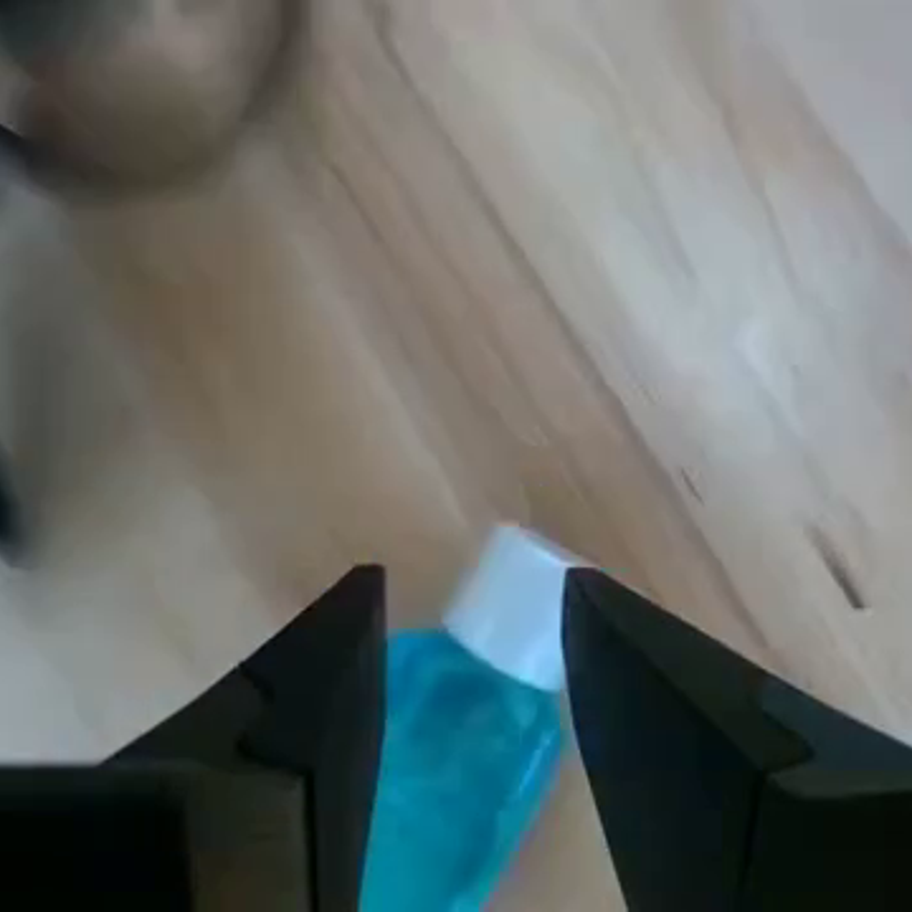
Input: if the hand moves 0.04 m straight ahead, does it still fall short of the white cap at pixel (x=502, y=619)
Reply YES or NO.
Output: NO
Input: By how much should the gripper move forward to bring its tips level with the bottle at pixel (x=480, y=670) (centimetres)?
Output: ~2 cm
